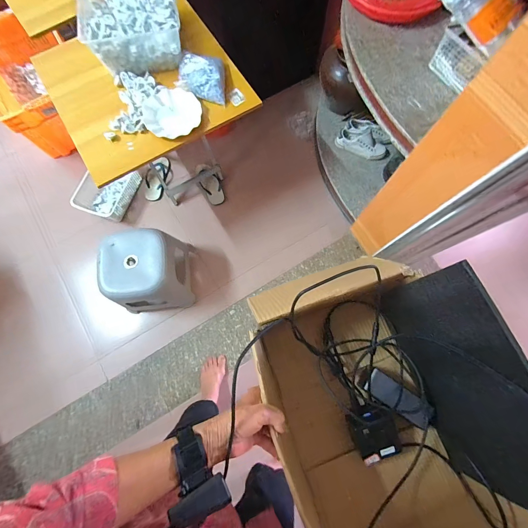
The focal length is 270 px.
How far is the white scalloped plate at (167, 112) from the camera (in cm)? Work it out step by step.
Edges: (141, 111), (202, 111)
Physical size ~ 19.8 cm
Apparent size = 202 - 141 = 61 px
Depth = focal length * physical size / apparent size = 270 * 19.8 / 61 = 87.6 cm
